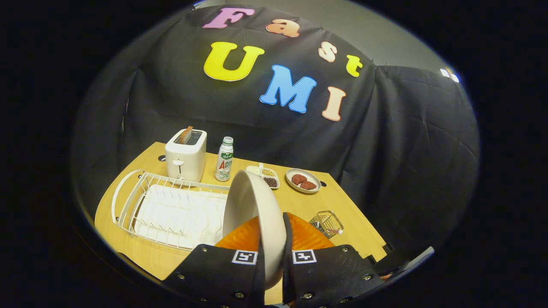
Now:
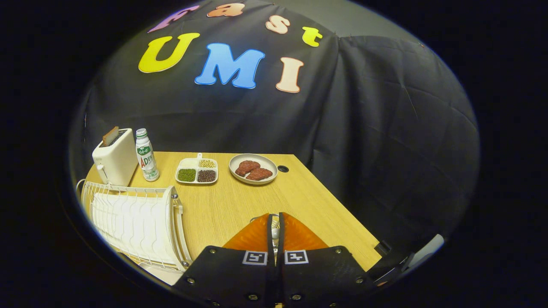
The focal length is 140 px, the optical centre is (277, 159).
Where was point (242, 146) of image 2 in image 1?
[288, 161]
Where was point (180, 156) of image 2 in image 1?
[242, 163]
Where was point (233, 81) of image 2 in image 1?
[290, 104]
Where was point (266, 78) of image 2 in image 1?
[315, 104]
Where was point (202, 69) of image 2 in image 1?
[267, 89]
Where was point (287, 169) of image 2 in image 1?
[325, 184]
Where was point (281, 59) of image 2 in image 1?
[329, 88]
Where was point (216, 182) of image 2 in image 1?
[278, 188]
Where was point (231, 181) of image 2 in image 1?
[288, 188]
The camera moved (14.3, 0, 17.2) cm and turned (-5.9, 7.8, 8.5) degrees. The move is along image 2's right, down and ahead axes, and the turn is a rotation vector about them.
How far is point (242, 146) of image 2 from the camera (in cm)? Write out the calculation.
Match in image 1: (288, 161)
Lens distortion: small
With the camera's turn undone = (288, 161) rotated by (5.9, -7.8, -8.5) degrees = (268, 146)
Disparity in x = 268 - 242 = 26 px
Pixels from centre = 268 - 277 = -9 px
Depth = (focal length * move right - pixels from centre * move ahead) / disparity = (140 * 14.3 - (-9) * 17.2) / 26 = (2002 - (-154.8)) / 26 = 2156.8 / 26 = 83.0 cm
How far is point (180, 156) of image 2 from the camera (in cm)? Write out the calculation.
Match in image 1: (242, 163)
Lens distortion: too large to triangulate
Depth by eye ≈ 49.7 cm
